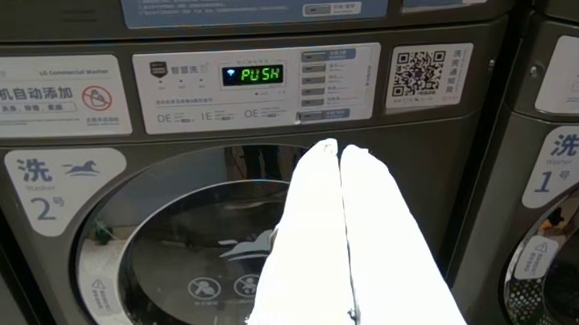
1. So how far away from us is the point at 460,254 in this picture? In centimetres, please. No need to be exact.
90 centimetres.
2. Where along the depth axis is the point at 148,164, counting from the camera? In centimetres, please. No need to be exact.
66 centimetres.
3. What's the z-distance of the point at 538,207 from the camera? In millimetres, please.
787 millimetres.
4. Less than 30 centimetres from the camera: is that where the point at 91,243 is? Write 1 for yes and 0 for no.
0
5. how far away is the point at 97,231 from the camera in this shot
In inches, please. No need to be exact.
29 inches.
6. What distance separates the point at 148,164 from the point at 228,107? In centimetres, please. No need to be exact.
13 centimetres.
